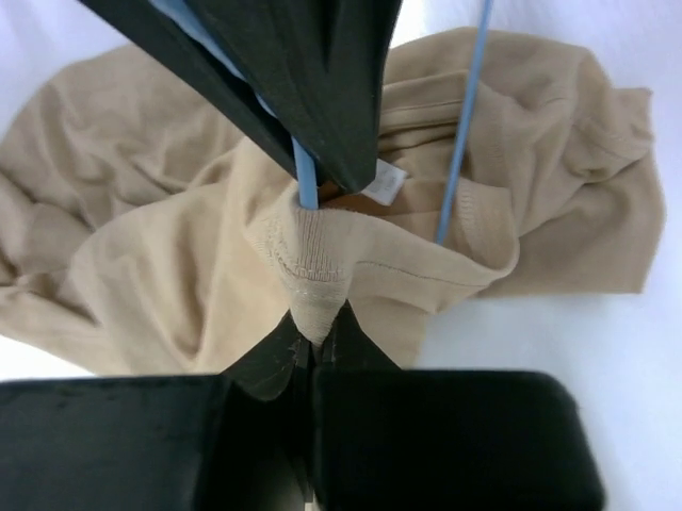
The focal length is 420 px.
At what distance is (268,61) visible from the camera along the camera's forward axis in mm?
65

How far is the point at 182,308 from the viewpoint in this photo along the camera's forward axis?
22.4cm

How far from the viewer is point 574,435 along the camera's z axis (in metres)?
0.031

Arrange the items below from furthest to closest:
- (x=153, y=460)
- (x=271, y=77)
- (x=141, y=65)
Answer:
1. (x=141, y=65)
2. (x=271, y=77)
3. (x=153, y=460)

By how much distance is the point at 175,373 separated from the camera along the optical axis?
248 mm

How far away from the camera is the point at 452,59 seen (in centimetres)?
20.0

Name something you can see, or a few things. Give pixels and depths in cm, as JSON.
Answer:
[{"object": "small white neck label", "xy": [385, 182], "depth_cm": 19.7}]

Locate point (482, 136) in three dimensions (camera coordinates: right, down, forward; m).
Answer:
(0.061, -0.053, 0.185)

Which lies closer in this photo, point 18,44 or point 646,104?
point 646,104

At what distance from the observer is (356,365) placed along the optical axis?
8.5 centimetres

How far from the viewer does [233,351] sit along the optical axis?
0.206m

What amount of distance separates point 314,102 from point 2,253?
34.9 cm

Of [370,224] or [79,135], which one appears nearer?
[370,224]

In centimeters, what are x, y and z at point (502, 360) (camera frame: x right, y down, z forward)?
(9.1, 6.0, 24.0)

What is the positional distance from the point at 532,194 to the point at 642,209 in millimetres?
47

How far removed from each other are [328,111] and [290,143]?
0.73 inches

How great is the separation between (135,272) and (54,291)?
4.74 inches

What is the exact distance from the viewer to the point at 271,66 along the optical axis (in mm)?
66
